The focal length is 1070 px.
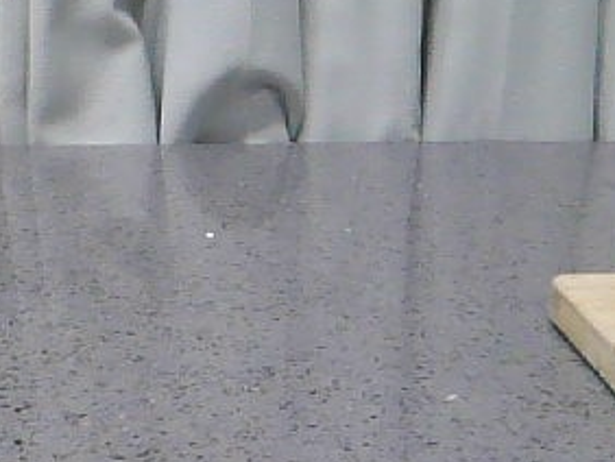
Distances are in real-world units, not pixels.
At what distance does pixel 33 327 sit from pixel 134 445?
107mm

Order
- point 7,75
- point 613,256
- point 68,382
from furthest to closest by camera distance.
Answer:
point 7,75
point 613,256
point 68,382

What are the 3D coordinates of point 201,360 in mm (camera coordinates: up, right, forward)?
(-49, -40, 401)

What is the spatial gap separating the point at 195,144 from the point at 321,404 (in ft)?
1.259

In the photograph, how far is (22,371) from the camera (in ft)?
1.268

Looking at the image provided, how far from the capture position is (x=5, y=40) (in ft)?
2.306

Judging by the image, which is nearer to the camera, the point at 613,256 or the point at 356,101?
the point at 613,256

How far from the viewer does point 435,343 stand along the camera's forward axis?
1.400ft

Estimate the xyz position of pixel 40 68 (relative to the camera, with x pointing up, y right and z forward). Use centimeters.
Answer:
(10.8, -17.7, 70.1)

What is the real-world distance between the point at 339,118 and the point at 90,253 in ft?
0.915

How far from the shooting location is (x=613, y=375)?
386mm

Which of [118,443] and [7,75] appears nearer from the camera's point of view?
[118,443]

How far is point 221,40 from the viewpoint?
70.1 centimetres

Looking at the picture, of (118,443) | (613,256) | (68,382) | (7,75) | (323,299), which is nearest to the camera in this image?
(118,443)

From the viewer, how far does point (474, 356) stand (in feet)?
1.361

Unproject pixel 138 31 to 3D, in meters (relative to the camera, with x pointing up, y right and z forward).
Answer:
(0.135, -0.114, 0.722)

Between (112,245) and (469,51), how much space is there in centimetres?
31.8

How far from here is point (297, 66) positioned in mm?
730

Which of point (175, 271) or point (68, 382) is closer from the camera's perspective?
point (68, 382)

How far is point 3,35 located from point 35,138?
71 mm

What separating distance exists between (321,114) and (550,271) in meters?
0.276

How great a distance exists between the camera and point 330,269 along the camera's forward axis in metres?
0.505

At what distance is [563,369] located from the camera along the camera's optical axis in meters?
0.407
